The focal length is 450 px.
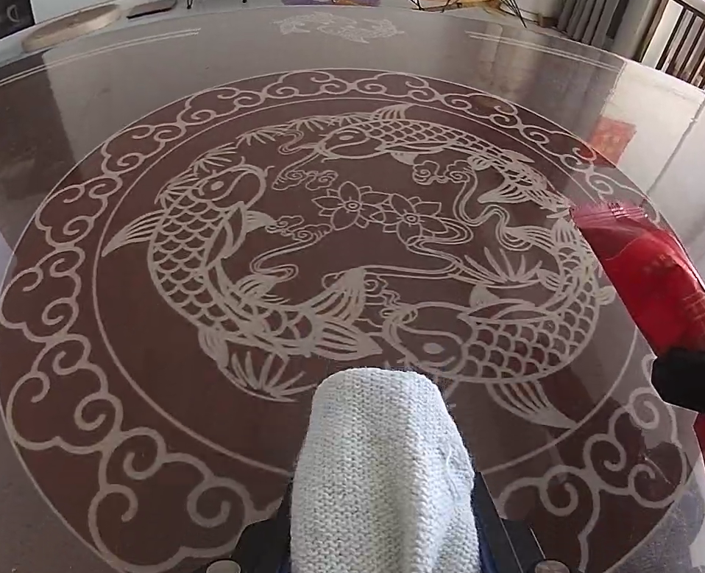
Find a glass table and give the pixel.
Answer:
(25, 448)

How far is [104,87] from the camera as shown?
0.305 metres

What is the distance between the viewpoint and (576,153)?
0.276 meters

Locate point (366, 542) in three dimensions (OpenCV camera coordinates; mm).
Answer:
(2, 50, 79)

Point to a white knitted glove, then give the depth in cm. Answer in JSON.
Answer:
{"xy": [385, 522], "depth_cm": 8.2}

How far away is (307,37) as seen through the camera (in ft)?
1.191

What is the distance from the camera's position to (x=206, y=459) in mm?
135

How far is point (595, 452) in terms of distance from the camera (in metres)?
0.143

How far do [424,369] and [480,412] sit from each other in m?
0.026

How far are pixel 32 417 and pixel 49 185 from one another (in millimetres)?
152

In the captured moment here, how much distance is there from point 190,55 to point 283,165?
0.201 m

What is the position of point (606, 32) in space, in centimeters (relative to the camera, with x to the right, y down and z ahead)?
(135.3, -151.1, 197.3)

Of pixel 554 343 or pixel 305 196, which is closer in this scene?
pixel 554 343

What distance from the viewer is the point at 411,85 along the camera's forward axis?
30.9cm

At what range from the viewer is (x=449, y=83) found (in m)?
0.319

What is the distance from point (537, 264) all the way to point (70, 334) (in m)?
0.209

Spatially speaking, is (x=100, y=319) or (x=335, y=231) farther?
(x=335, y=231)

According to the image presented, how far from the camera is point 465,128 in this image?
0.902ft

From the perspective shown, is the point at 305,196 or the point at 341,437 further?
the point at 305,196
